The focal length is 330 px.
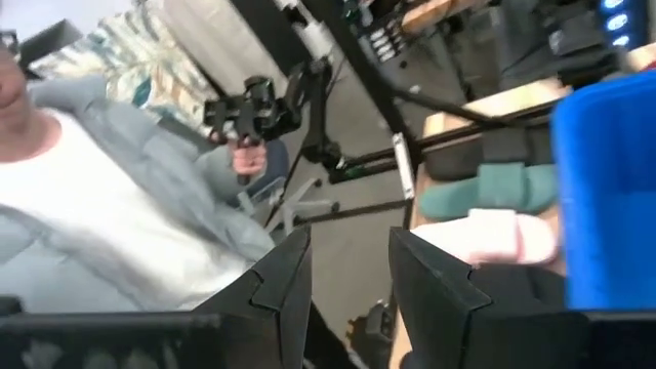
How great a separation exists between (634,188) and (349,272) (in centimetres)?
155.8

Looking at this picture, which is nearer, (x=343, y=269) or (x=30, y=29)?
(x=343, y=269)

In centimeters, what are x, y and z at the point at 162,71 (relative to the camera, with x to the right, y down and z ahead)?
(-132.1, -90.5, 268.3)

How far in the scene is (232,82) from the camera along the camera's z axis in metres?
3.591

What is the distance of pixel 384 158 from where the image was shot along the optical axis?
3.058 feet

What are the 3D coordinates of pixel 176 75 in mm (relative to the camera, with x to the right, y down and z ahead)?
(-1253, -907, 2794)

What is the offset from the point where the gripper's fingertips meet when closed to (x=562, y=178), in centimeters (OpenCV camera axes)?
(25.9, -2.3, 26.8)

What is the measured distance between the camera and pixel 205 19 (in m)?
3.321

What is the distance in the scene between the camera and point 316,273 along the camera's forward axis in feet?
6.832

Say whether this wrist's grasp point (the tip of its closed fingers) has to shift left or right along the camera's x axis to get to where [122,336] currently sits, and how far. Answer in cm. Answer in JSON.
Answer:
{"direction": "left", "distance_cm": 3.2}

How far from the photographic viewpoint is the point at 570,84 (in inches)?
23.53

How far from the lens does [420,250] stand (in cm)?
8.4

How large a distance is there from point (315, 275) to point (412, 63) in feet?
5.693

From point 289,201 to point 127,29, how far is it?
186.8 centimetres

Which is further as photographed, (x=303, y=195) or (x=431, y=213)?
(x=303, y=195)

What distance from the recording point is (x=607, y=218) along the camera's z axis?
0.501 m

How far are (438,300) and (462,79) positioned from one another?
1.921 meters

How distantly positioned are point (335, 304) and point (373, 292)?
235 mm

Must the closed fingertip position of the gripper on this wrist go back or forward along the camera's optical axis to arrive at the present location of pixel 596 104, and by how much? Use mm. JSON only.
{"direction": "forward", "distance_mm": 324}

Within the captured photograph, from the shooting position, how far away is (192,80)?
292.3cm

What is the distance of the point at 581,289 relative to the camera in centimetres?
29.4

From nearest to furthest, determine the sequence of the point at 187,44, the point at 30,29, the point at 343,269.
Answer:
the point at 343,269 < the point at 30,29 < the point at 187,44

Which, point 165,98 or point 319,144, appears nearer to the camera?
point 319,144

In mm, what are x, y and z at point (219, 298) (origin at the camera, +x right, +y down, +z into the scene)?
(-20, 22, 62)

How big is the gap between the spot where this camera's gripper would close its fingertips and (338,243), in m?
2.071

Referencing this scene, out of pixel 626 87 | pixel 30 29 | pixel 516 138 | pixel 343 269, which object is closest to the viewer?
pixel 626 87

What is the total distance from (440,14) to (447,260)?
1732mm
